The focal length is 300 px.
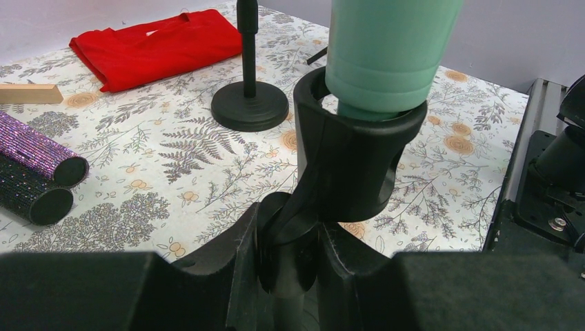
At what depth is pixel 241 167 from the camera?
0.34m

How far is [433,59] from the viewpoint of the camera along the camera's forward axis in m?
0.08

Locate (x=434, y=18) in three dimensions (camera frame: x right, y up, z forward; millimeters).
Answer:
(35, 37, 73)

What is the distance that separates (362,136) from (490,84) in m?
0.58

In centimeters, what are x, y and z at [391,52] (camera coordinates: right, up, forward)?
(2.5, 3.0, 7.7)

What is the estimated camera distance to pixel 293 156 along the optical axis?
14.40 inches

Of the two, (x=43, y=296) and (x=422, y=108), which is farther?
(x=422, y=108)

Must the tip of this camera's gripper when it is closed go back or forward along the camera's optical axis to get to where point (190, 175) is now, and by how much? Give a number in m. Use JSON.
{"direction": "forward", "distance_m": 0.182}

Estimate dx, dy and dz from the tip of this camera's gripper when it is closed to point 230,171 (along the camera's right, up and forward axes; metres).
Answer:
(-0.070, 0.016, 0.191)

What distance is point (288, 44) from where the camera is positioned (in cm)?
59.8

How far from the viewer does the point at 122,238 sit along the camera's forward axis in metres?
0.27

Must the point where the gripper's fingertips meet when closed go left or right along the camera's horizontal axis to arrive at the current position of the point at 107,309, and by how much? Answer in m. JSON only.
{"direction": "left", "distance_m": 0.017}

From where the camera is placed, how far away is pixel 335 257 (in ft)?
0.26

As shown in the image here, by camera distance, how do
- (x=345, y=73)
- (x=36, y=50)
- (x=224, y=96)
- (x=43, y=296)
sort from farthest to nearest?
(x=36, y=50)
(x=224, y=96)
(x=345, y=73)
(x=43, y=296)

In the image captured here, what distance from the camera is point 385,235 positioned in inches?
11.56

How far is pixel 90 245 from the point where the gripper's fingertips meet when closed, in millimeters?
221

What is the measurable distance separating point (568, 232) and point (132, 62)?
60.0cm

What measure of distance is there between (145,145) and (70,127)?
10.5 cm

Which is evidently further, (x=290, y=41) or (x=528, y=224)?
(x=290, y=41)

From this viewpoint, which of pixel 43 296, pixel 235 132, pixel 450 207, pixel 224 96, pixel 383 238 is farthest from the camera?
pixel 224 96

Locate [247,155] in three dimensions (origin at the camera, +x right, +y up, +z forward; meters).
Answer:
(-0.057, 0.016, 0.361)

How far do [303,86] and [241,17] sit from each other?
285 millimetres

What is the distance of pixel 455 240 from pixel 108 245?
331 mm

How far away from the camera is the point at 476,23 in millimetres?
572

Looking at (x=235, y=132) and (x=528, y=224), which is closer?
(x=528, y=224)

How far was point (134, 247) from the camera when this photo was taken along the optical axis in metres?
0.27

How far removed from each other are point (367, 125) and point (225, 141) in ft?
1.02
